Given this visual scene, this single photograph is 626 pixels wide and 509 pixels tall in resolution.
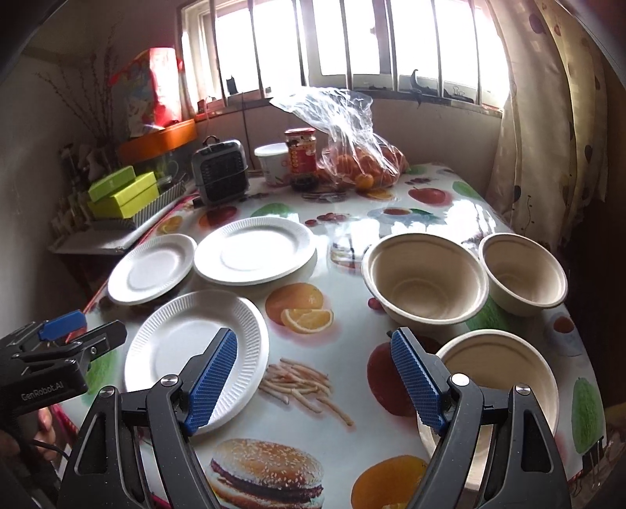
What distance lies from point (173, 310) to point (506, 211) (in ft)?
2.86

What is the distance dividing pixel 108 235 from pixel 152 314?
48.6 centimetres

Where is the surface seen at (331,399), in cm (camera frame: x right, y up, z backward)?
(1.5, -11.0, -17.7)

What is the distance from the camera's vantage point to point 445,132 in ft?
1.86

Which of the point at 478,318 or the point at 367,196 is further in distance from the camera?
the point at 367,196

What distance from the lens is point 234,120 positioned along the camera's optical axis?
67.2cm

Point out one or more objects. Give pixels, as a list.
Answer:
- curtain (548, 137)

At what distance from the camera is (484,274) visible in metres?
0.20

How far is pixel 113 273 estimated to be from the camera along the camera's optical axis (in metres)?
0.31

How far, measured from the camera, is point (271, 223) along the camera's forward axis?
1.273 ft

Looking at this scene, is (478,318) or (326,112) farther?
(326,112)

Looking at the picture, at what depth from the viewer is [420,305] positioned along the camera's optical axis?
237 millimetres

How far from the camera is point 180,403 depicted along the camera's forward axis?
0.06 m

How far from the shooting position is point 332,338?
0.22m

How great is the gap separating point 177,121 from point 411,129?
2.489 feet

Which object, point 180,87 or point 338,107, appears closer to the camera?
point 338,107

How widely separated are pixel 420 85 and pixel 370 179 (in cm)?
45.3

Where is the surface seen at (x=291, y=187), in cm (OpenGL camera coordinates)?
(-4.9, 18.0, -52.6)
